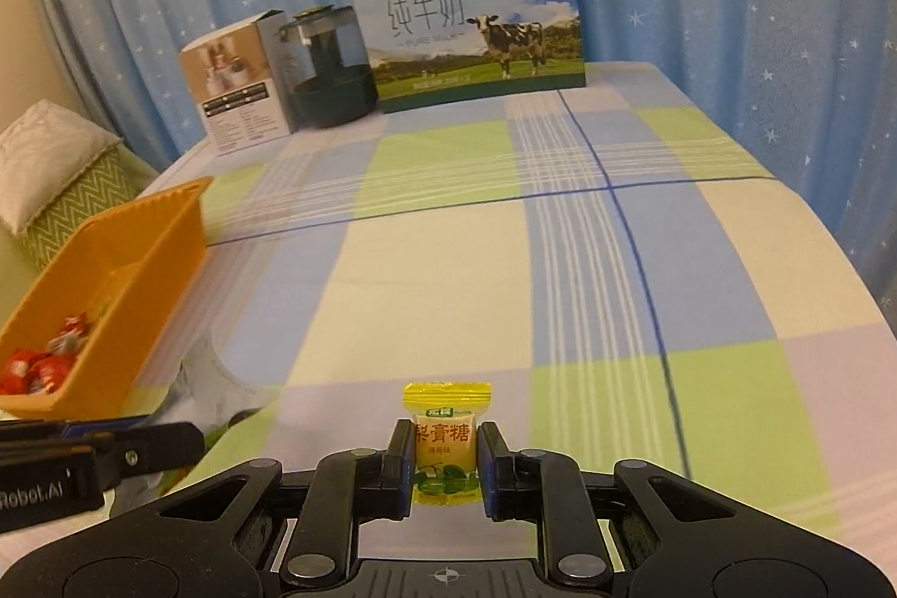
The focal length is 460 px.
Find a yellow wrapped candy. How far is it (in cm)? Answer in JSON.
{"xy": [445, 440], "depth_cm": 13.9}
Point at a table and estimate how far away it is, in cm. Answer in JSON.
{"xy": [570, 278], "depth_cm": 28.5}
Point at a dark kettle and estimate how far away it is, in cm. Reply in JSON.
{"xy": [329, 74], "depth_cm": 54.8}
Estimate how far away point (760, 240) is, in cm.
27.3
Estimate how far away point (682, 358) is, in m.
0.23
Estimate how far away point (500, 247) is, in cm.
32.1
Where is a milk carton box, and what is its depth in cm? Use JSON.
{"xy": [471, 42], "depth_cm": 49.6}
